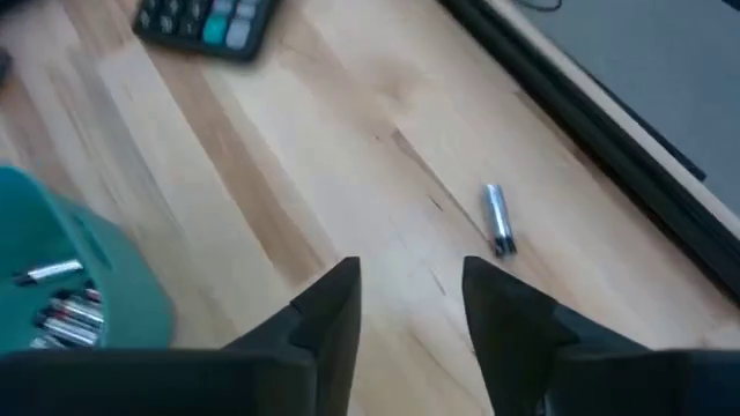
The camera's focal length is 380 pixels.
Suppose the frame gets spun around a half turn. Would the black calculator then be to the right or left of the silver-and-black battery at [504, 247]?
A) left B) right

B

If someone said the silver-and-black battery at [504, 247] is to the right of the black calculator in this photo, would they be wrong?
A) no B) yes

A

